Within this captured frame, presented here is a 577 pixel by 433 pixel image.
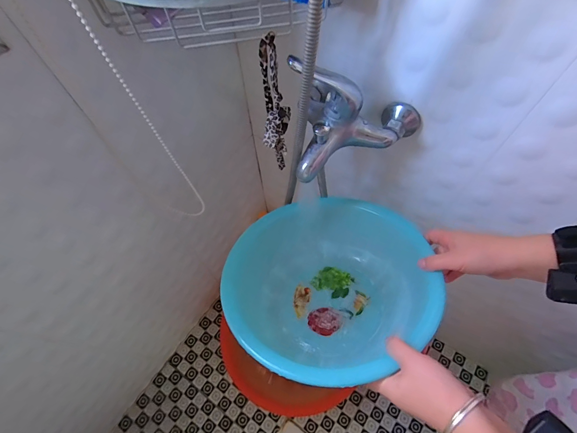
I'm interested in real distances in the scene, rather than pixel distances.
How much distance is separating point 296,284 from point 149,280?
36.7 cm

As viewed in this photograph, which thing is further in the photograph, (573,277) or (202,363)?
(202,363)

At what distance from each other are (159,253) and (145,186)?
205 millimetres

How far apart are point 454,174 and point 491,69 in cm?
17.1

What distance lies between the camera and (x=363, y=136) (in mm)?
447

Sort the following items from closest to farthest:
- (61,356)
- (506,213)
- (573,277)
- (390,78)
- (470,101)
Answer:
(573,277) → (470,101) → (390,78) → (506,213) → (61,356)

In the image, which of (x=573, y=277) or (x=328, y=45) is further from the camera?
(x=328, y=45)

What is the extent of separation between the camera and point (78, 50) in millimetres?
346

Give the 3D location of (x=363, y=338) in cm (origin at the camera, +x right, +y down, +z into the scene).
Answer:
(11.1, 18.1, 45.4)

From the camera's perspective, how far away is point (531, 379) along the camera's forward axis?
1.814ft

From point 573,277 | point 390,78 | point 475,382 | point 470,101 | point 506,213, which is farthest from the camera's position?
point 475,382

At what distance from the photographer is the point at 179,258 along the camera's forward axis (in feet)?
2.460

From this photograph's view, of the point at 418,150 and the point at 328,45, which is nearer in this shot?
the point at 328,45

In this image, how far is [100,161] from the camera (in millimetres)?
448

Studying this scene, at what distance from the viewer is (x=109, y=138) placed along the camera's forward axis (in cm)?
43.7

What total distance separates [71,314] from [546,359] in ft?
3.230

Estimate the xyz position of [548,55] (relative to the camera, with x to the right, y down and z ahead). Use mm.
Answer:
(261, -162, 308)

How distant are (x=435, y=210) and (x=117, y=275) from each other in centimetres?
62.5

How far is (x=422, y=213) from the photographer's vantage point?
0.592 meters

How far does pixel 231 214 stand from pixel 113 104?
462 millimetres

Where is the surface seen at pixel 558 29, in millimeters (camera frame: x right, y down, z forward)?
(257, -178, 291)

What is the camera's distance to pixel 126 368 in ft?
2.614

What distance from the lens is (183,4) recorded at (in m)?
0.291
